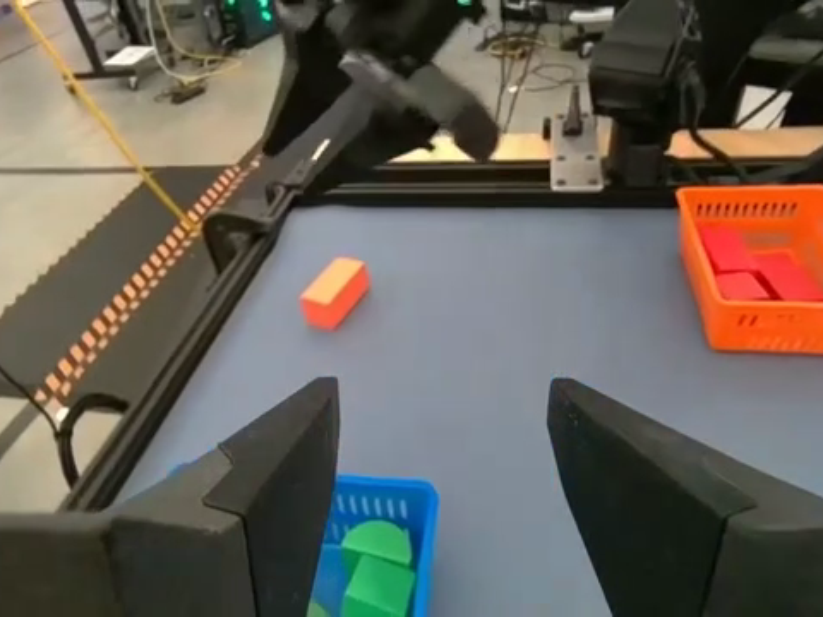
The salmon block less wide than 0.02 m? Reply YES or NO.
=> NO
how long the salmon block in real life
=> About 0.073 m
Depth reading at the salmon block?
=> About 0.464 m
